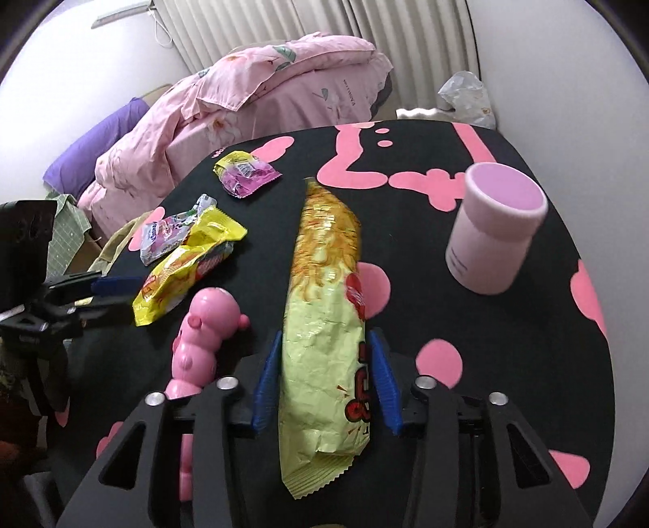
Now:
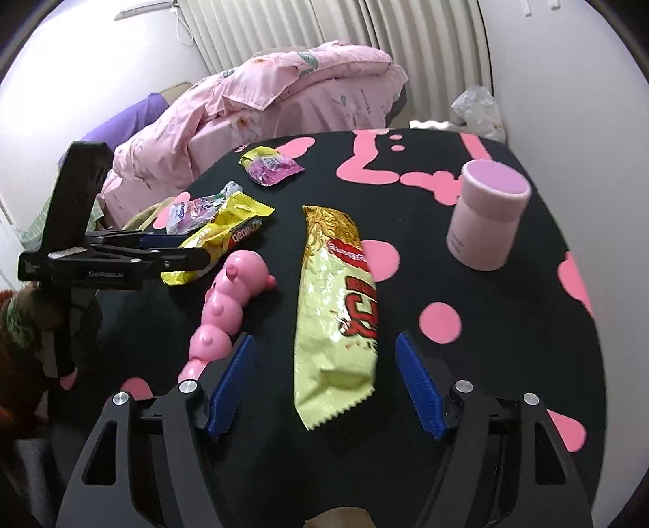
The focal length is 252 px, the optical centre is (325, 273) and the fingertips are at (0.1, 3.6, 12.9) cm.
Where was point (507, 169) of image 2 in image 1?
[516, 174]
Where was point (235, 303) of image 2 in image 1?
[204, 352]
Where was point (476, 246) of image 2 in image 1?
[481, 269]
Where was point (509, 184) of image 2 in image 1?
[520, 197]
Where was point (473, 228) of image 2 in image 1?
[479, 250]
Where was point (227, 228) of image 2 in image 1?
[198, 254]
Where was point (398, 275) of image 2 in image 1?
[389, 306]
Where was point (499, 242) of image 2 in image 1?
[507, 263]
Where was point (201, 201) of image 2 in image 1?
[173, 220]
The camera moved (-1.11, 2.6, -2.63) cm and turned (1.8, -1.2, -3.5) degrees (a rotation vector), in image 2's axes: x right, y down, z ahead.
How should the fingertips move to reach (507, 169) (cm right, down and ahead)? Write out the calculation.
In image 1: (516, 174)
Lens distortion: too large to triangulate
Estimated depth ≈ 13.0 cm
Right of the camera ≈ 12.7 cm
Down from the camera ≈ -7.2 cm
From the fingertips = (right, down, depth) - fingertips = (12.7, -7.2, 13.0) - (0.1, 3.6, 12.9) = (12.6, -10.8, 0.1) cm
If I closed now, would that point be between the fingertips? no
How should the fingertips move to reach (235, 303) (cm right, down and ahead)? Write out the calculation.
In image 1: (204, 352)
Lens distortion: too large to triangulate
Estimated depth ≈ 15.3 cm
Right of the camera ≈ -5.8 cm
Down from the camera ≈ 1.9 cm
From the fingertips = (right, down, depth) - fingertips = (-5.8, 1.9, 15.3) - (0.1, 3.6, 12.9) = (-5.9, -1.7, 2.4) cm
If I closed now, would that point be between the fingertips? no
